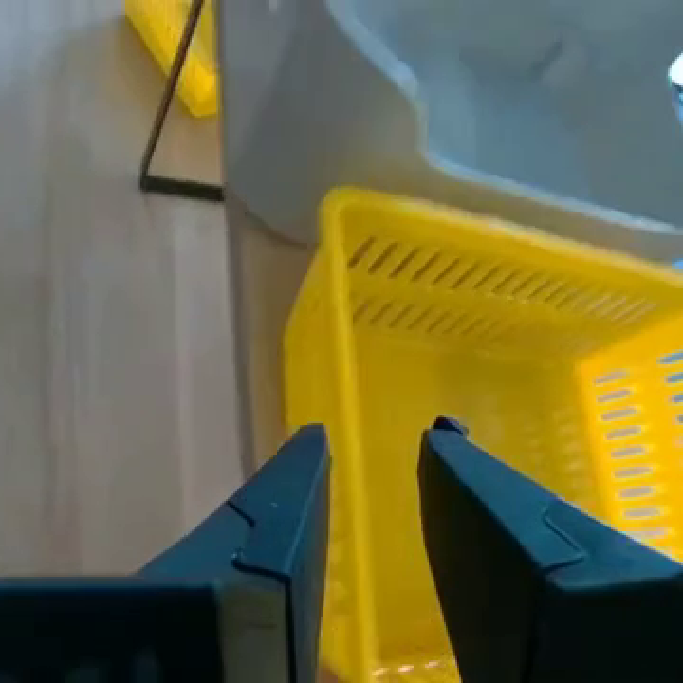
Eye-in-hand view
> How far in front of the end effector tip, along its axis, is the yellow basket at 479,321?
10.5cm
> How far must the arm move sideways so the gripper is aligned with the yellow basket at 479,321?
Right: 4.4cm
